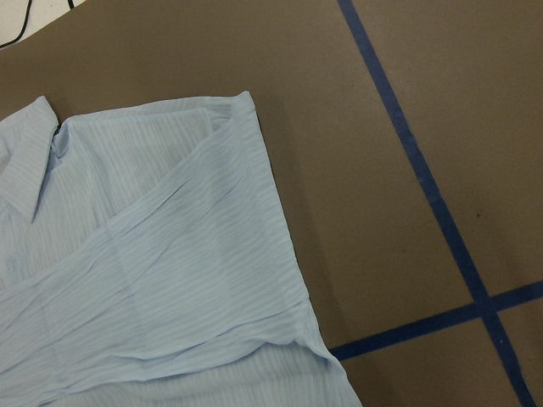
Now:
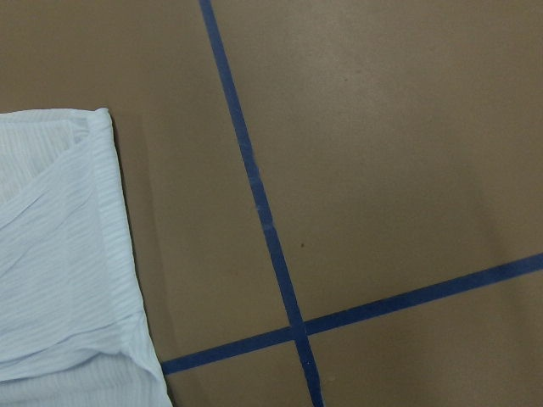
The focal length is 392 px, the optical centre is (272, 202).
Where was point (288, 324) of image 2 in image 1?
[471, 300]
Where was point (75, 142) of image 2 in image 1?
[214, 129]
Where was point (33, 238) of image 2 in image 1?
[176, 230]
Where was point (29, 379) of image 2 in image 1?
[188, 373]
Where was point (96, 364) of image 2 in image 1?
[260, 355]
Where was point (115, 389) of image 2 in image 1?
[284, 380]
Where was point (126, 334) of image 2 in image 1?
[300, 322]
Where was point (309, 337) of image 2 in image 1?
[498, 312]
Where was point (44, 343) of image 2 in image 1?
[201, 336]
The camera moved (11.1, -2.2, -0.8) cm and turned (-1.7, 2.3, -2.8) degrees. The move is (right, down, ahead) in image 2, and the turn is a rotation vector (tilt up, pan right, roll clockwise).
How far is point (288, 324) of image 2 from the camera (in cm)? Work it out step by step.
In image 1: (471, 300)
Lens distortion: small
Without the rotation = (471, 300) rotated by (1.7, -2.3, 2.8) degrees = (446, 295)
Parallax in x = 446 - 288 = 158 px
Pixels from centre = 446 - 272 = 174 px
Depth = (focal length * move right - pixels from centre * move ahead) / parallax = (392 * 11.1 - 174 * (-0.8)) / 158 = (4351.2 - (-139.2)) / 158 = 4490.4 / 158 = 28.4 cm
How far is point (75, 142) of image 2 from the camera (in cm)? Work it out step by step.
In image 1: (214, 129)
Lens distortion: small
Without the rotation = (214, 129) rotated by (1.7, -2.3, 2.8) degrees = (201, 113)
Parallax in x = 201 - 75 = 126 px
Pixels from centre = 201 - 272 = -71 px
Depth = (focal length * move right - pixels from centre * move ahead) / parallax = (392 * 11.1 - (-71) * (-0.8)) / 126 = (4351.2 - 56.8) / 126 = 4294.4 / 126 = 34.1 cm
